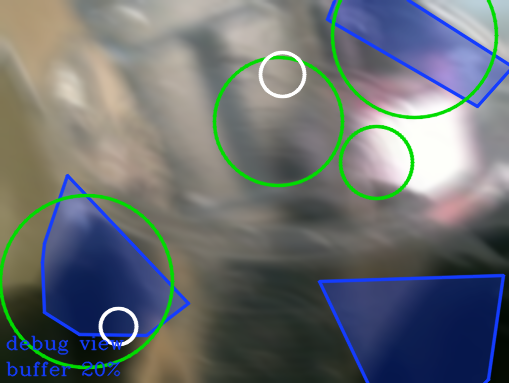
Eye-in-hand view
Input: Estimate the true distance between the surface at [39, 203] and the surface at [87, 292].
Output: 5.2 inches
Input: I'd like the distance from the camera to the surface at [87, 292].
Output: 2.8 inches
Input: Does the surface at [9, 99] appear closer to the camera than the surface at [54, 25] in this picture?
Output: yes
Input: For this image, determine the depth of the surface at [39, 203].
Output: 7.4 inches
